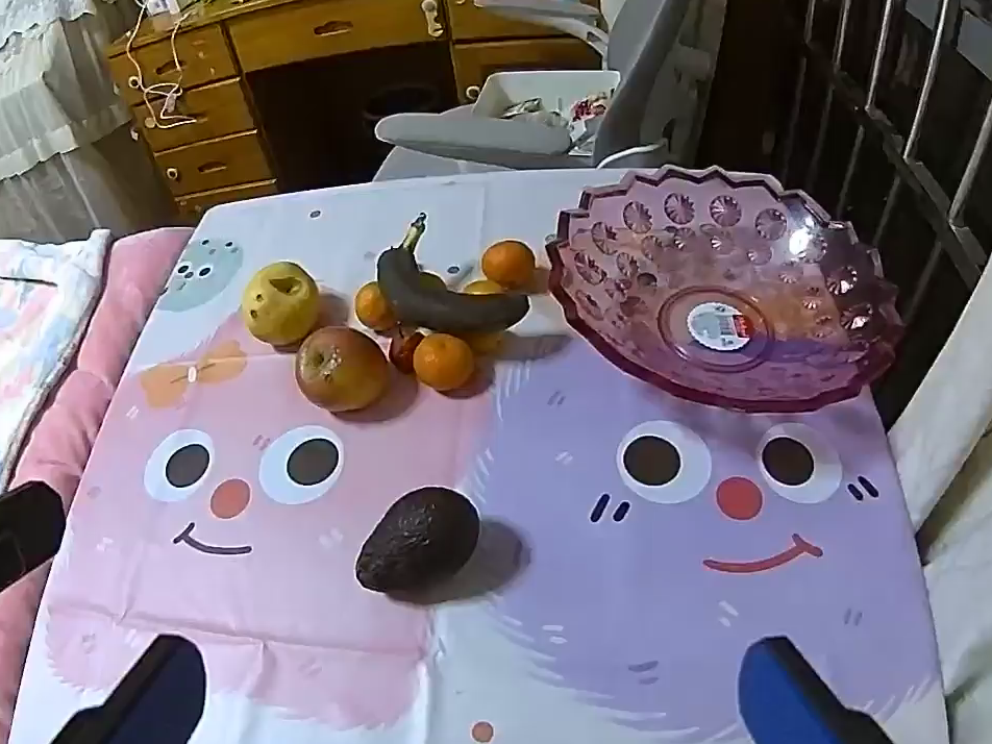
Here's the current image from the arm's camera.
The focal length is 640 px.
Suppose you stand behind the camera facing the same way. Which shoulder, left or right, is the red apple closer to? left
If the yellow pear-like fruit seen at column 280, row 300 is going to bump into the blackened banana by moving sideways, it has to move which way in the picture, left or right? right
If tape were laid horizontally from the left edge of the picture, which would it reach using less tape, the yellow pear-like fruit seen at column 280, row 300 or the blackened banana? the yellow pear-like fruit
If this photo were flipped top-to-bottom, on which side of centre would the red apple be: right or left? left
